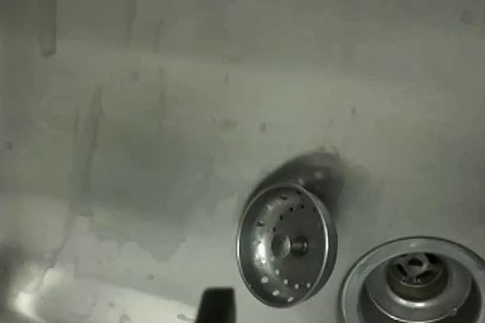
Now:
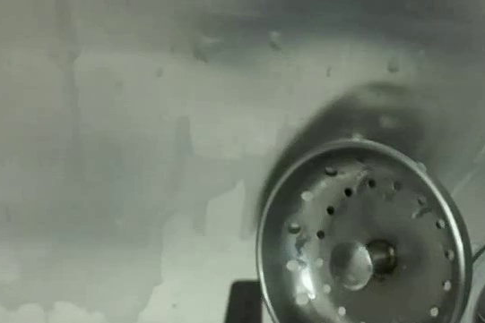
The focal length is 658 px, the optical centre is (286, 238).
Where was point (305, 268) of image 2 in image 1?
[262, 246]
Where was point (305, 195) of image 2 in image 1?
[268, 206]
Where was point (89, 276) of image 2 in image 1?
[147, 230]
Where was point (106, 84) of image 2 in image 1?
[176, 133]
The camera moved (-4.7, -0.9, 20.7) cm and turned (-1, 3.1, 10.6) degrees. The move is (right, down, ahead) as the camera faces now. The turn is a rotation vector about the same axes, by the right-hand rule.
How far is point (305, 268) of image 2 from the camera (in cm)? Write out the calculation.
Same point in image 1: (262, 246)
Lens distortion: small
With the camera's turn undone = (262, 246) rotated by (1, -3.1, -10.6) degrees = (227, 242)
Parallax in x = 227 - 305 = -78 px
Pixels from centre = 227 - 286 = -59 px
Depth = (focal length × move right - pixels from centre × move ahead) / parallax = (658 × (-4.7) - (-59) × 20.7) / (-78) = (-3092.6 - (-1221.3)) / (-78) = -1871.3 / (-78) = 24.0 cm
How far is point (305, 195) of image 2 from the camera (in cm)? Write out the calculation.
Same point in image 1: (268, 206)
Lens distortion: small
With the camera's turn undone = (268, 206) rotated by (1, -3.1, -10.6) degrees = (226, 202)
Parallax in x = 226 - 305 = -79 px
Pixels from centre = 226 - 286 = -60 px
Depth = (focal length × move right - pixels from centre × move ahead) / parallax = (658 × (-4.7) - (-60) × 20.7) / (-79) = (-3092.6 - (-1242)) / (-79) = -1850.6 / (-79) = 23.4 cm
